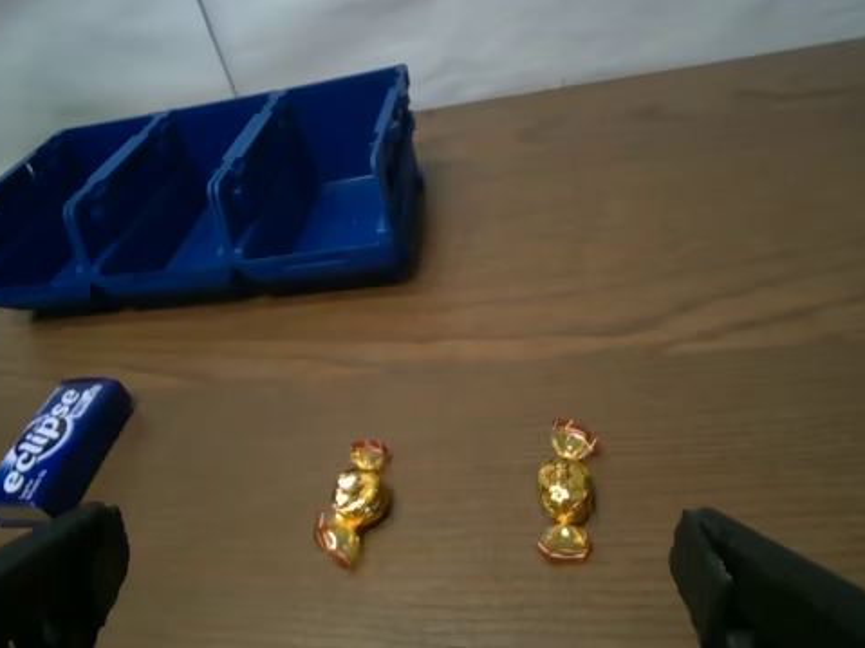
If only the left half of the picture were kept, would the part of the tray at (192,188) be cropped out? no
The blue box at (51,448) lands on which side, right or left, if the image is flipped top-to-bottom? left
